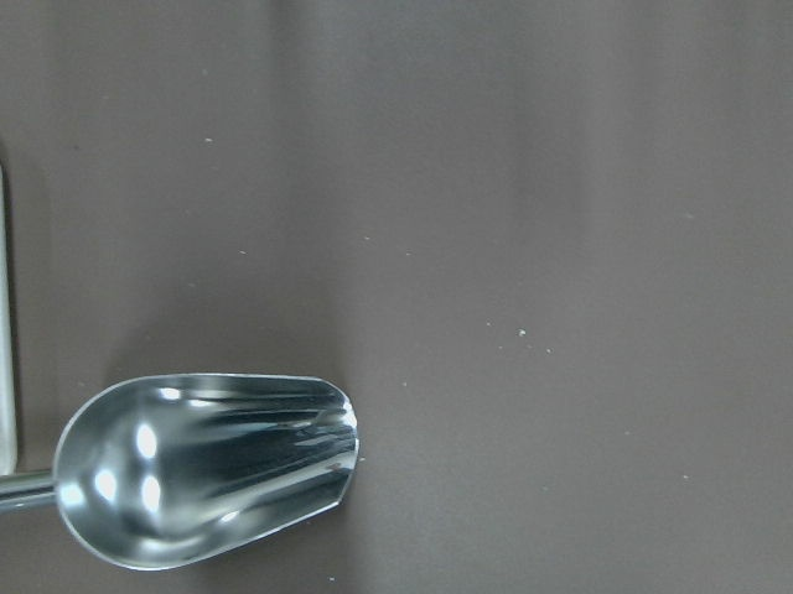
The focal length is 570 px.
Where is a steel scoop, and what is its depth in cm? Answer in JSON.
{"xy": [205, 463], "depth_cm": 30.7}
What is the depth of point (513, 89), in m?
0.311
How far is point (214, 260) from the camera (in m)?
0.320
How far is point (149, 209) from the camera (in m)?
0.319
